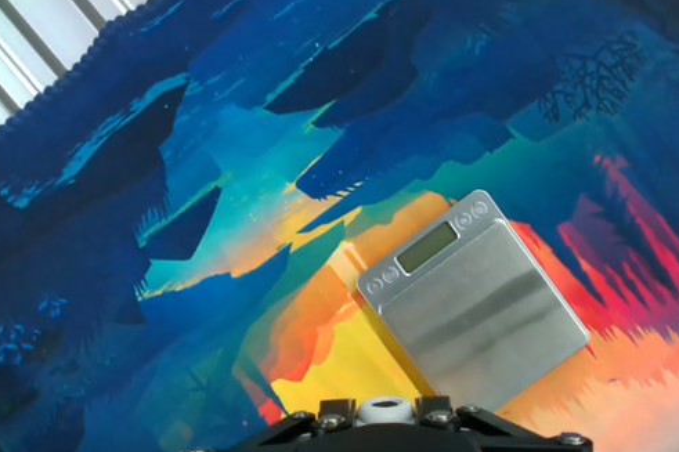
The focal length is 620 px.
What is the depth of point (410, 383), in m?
0.431
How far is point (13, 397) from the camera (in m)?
0.427
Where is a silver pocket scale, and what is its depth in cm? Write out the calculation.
Position in the image: (484, 325)
Edges: (417, 233), (529, 386)
Span in the image = sqrt((529 - 417)^2 + (386 - 233)^2) = 190 px
Physical span: about 12.8 cm
Depth = focal length * physical span / span in the image = 620 * 12.8 / 190 = 41.8 cm
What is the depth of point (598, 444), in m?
0.442
